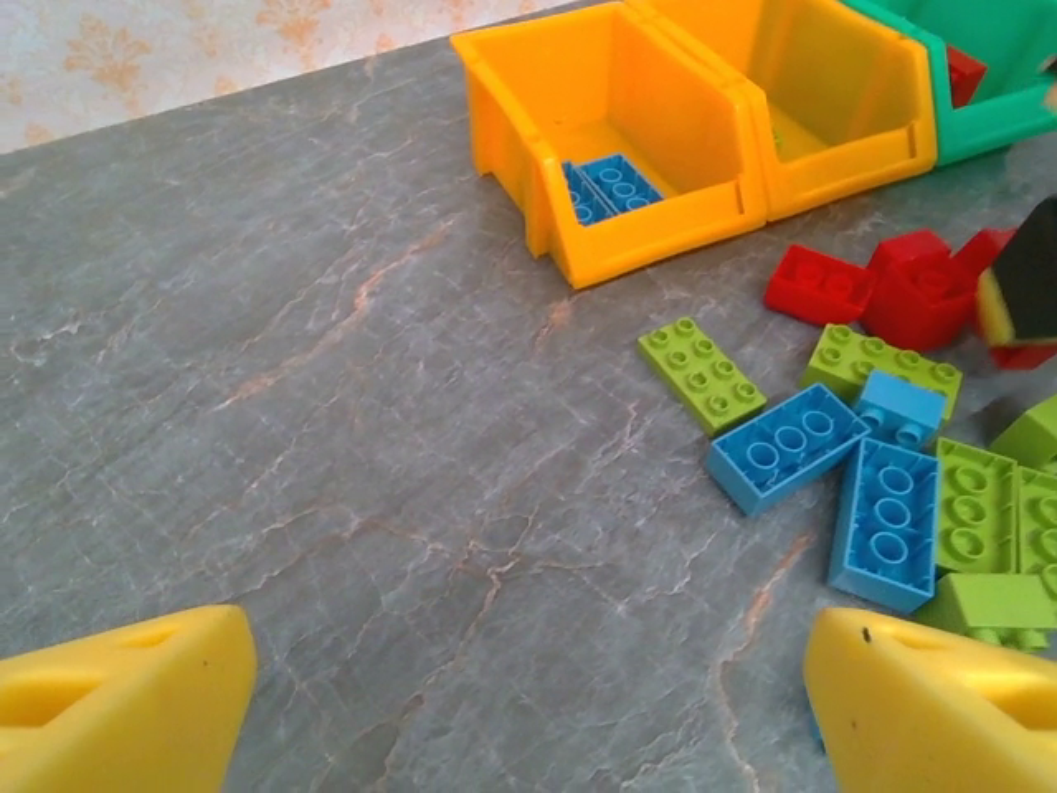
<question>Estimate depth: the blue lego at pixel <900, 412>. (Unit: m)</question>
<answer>0.275</answer>
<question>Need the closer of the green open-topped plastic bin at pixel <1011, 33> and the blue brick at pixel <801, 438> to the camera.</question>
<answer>blue brick</answer>
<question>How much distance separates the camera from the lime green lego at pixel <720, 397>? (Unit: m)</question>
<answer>0.306</answer>
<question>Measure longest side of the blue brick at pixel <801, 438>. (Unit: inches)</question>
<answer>2.7</answer>
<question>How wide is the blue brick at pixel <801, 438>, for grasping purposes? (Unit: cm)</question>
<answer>3.5</answer>
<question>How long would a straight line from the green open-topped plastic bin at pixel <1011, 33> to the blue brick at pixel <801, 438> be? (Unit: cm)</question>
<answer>36.1</answer>
